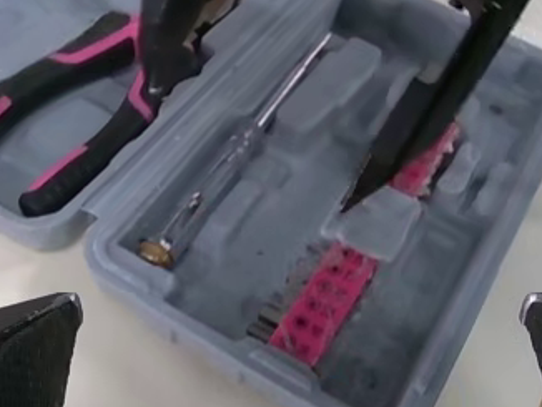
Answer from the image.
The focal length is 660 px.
The spot at (260, 102) sits 26.4 centimeters from the camera.
The spot at (456, 294) has a depth from the camera of 22.0 centimeters.
The distance from the camera to the spot at (65, 60) minus the distance to the spot at (438, 356) comes out to 5.9 centimeters.
The depth of the spot at (206, 303) is 21.5 centimeters.
In this image, the depth of the spot at (105, 225) is roughly 21.1 centimeters.
The distance of the spot at (438, 356) from the spot at (260, 102) is about 12.1 centimeters.
